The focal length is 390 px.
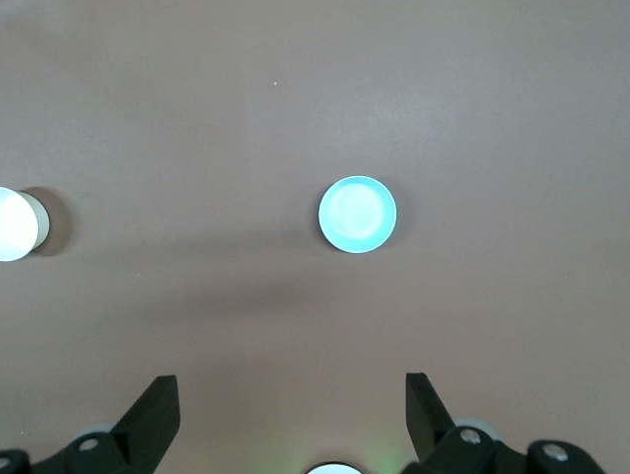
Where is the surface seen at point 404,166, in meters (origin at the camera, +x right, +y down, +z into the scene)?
(0.145, -0.113, 0.622)

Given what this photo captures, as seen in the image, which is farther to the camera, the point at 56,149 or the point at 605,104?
the point at 56,149

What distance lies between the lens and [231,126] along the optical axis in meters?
0.62

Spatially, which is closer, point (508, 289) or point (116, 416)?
point (508, 289)

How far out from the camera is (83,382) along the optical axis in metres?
0.71

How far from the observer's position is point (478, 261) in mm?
644

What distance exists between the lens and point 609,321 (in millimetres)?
654

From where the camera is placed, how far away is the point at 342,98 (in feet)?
1.99

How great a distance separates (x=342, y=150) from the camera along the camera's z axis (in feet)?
2.04

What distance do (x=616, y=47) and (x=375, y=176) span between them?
0.41 meters

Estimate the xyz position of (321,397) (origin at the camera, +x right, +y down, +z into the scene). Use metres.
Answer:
(0.013, 0.292, 0.701)

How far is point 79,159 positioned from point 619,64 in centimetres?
86.6

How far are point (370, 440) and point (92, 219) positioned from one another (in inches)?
25.03

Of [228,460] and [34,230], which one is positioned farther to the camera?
[228,460]

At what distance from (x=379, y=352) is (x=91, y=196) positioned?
56.3 cm

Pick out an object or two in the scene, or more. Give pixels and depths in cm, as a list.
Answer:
- white bowl (13, 223): 60.0 cm

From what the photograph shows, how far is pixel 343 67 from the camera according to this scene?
1.962ft

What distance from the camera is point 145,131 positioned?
0.63 meters
